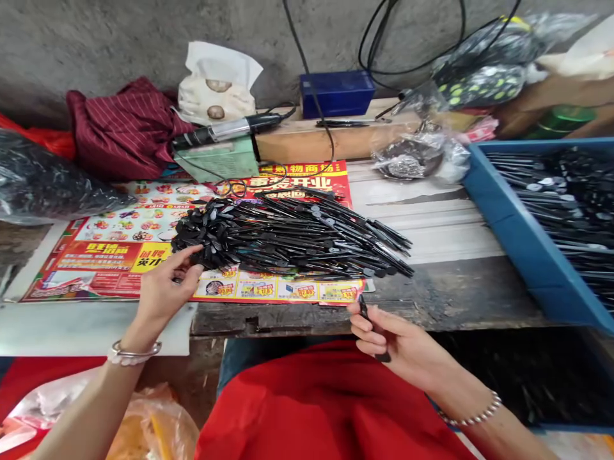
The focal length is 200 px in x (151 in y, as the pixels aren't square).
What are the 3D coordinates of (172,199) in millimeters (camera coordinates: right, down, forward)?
(-305, -93, 418)

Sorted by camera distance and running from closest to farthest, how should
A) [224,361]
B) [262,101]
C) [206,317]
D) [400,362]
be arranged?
[400,362], [206,317], [224,361], [262,101]

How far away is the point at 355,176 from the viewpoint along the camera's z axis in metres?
0.476

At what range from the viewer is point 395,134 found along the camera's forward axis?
17.62 inches

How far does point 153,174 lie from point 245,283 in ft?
1.162

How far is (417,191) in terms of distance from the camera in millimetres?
469

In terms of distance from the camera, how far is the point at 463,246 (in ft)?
1.332

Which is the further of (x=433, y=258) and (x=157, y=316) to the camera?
(x=433, y=258)

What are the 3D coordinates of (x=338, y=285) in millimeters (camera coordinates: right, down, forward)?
(49, 123, 347)

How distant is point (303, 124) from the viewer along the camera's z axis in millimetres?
419

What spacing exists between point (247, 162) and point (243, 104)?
0.485 feet

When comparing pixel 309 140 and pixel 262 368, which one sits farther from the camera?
pixel 309 140

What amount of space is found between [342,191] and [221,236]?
0.290m

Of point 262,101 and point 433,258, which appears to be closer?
point 433,258

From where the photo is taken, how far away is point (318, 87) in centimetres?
38.6

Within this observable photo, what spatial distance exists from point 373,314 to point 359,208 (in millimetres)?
265

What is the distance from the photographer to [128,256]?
0.349 metres

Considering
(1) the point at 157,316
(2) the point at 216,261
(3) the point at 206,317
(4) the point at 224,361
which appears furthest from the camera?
(4) the point at 224,361

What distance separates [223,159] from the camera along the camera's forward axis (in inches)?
15.17

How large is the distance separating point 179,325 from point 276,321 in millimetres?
152

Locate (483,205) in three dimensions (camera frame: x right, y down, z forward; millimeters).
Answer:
(331, -63, 430)

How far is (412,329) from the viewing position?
0.840 ft

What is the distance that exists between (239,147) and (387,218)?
0.350 m
